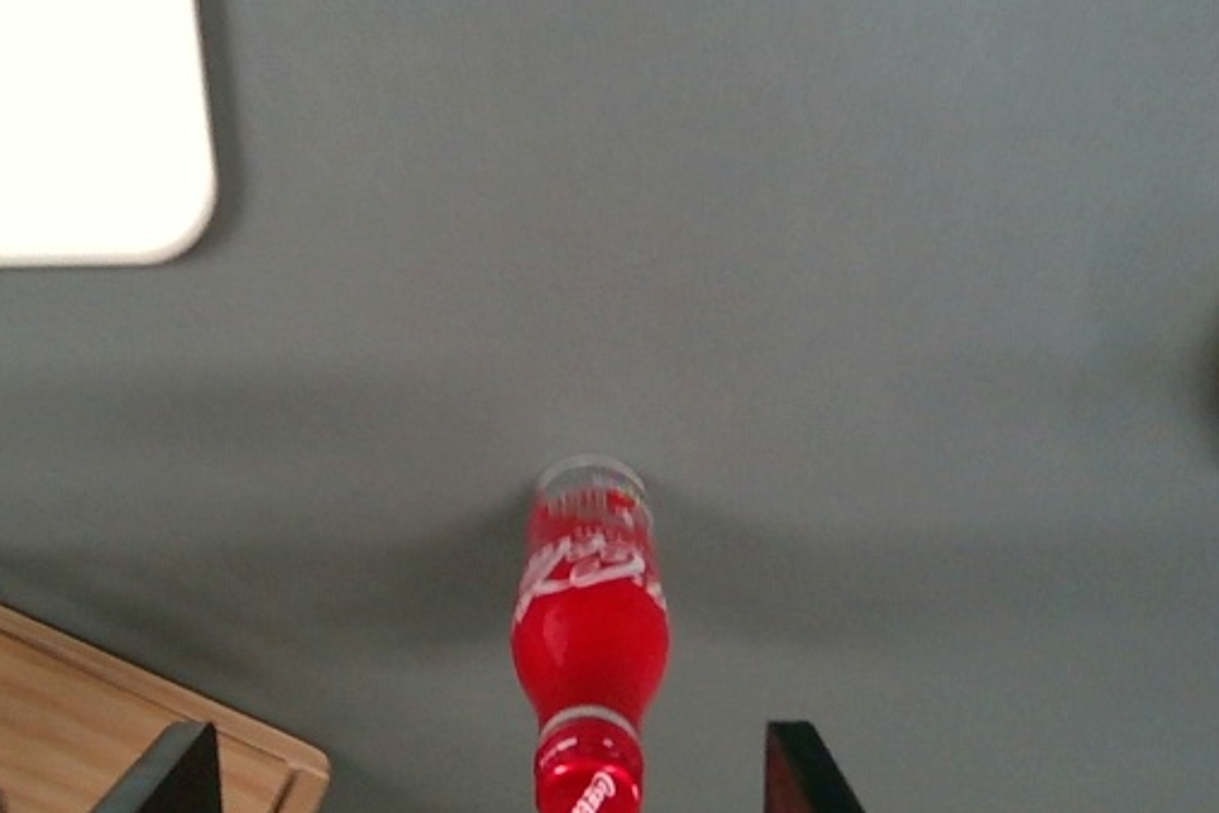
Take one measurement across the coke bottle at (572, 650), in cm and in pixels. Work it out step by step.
Actual span ~ 4.8 cm
Endpoints: (513, 650), (667, 650)
Apparent span = 667 - 513 = 154 px
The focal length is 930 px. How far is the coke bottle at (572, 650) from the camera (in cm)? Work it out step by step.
Distance = focal length * actual span / apparent span = 930 * 4.8 / 154 = 29.0 cm
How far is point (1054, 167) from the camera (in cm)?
35.9
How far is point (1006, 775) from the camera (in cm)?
44.2
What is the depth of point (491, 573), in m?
0.415
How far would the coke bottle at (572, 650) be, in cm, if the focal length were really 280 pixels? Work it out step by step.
Distance = focal length * actual span / apparent span = 280 * 4.8 / 154 = 8.7 cm
